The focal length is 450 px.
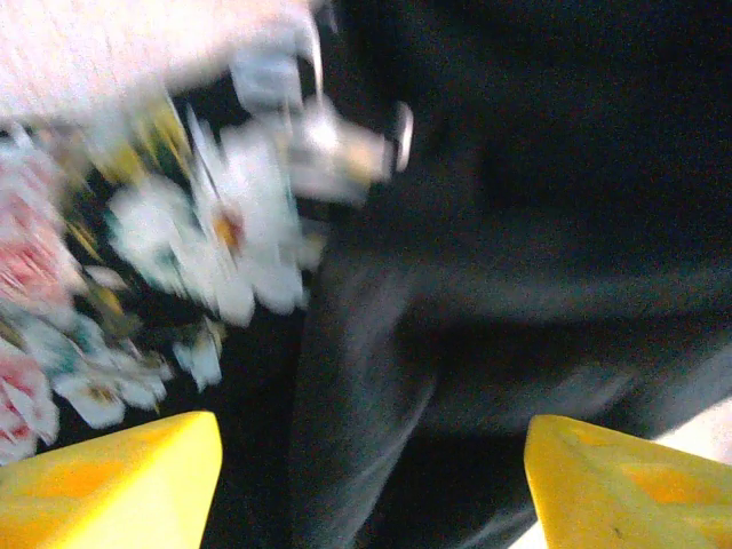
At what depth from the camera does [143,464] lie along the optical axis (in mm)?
68

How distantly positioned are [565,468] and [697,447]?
0.51 meters

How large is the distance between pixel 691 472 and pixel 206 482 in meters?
0.09

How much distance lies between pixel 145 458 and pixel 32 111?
0.30 m

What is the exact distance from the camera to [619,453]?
0.235 ft

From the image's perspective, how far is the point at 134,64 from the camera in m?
0.33

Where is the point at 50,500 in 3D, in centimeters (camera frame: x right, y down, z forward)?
(-4.4, 3.2, 6.2)

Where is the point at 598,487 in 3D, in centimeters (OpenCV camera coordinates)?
(3.5, 3.2, 6.5)

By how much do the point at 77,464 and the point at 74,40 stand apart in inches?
14.02

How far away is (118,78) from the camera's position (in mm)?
320

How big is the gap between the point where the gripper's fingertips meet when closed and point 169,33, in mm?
393

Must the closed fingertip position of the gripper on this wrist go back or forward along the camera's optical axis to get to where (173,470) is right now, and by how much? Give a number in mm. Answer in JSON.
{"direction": "back", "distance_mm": 19}

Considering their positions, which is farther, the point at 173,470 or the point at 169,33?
the point at 169,33

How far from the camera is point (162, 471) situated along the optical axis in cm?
7.0

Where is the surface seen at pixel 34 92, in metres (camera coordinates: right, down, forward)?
(-0.214, -0.117, 0.284)

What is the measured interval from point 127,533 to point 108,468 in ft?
0.04

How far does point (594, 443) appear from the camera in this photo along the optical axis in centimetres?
7.6

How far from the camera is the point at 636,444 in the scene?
0.07 m

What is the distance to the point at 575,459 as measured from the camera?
7.3cm

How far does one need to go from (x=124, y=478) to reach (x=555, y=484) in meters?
0.07

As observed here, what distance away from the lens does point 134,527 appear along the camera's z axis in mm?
63
